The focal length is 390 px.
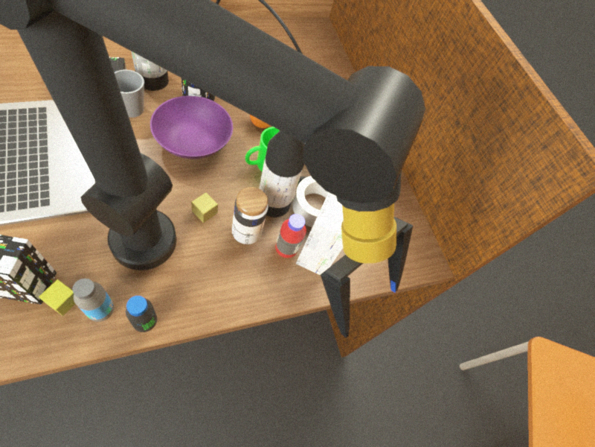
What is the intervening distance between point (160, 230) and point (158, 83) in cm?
43.2

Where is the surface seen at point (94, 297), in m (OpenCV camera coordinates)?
(-0.321, 0.117, 0.616)

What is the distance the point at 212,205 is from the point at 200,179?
0.336ft

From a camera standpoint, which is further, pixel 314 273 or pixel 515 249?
pixel 515 249

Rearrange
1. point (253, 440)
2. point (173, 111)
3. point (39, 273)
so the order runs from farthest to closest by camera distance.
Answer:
point (253, 440)
point (173, 111)
point (39, 273)

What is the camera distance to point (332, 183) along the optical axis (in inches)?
15.47

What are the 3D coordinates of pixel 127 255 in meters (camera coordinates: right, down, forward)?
(-0.314, 0.058, 0.718)

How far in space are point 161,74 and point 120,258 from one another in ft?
1.586

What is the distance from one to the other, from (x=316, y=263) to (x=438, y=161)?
36.3 cm

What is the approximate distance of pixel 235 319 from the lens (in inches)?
28.85

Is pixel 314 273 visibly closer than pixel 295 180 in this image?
No

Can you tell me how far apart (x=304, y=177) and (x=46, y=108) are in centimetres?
59.8

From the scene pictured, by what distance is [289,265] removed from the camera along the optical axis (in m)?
0.809

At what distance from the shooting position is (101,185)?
0.555m

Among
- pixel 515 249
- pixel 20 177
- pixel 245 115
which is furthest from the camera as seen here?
pixel 515 249

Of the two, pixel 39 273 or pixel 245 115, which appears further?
pixel 245 115

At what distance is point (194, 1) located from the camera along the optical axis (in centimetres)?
32.6

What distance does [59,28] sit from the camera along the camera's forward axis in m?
0.355

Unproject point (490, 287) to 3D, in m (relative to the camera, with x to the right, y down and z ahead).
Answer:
(0.963, 0.321, 1.937)

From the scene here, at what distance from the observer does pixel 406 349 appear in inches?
66.77

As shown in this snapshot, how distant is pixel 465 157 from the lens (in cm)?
78.6

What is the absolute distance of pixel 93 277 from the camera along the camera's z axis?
0.720 m

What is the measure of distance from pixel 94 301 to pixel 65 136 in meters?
0.424
